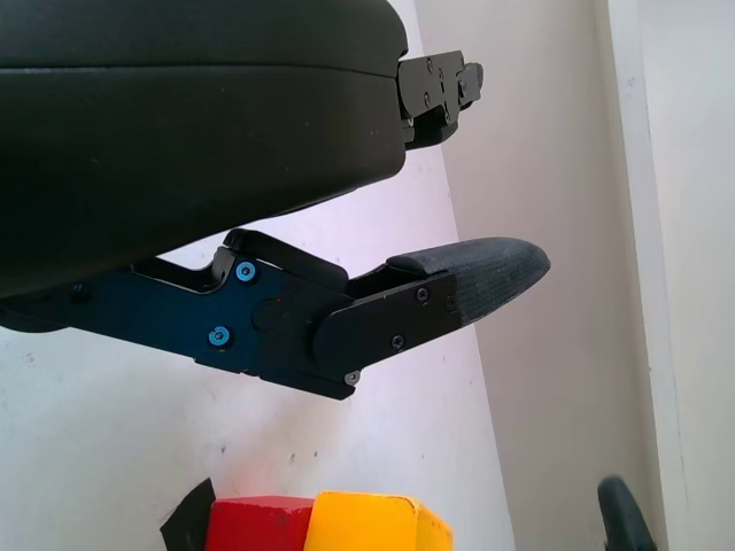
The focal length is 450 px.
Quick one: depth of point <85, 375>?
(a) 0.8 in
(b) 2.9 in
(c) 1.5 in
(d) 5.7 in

(d) 5.7 in

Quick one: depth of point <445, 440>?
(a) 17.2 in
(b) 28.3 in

(a) 17.2 in

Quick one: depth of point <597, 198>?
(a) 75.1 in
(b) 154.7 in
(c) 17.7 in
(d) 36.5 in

(c) 17.7 in

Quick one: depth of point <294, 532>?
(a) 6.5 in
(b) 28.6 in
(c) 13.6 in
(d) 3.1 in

(a) 6.5 in

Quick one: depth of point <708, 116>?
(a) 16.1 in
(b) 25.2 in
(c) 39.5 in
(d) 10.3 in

(a) 16.1 in

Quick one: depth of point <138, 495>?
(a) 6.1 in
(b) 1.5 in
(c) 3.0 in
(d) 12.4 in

(a) 6.1 in

